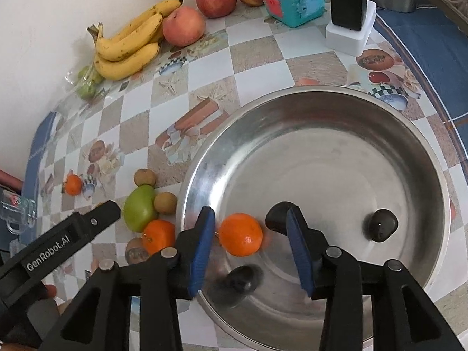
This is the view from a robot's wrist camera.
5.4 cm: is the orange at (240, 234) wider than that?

no

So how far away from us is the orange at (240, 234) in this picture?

It's 6.2 in away.

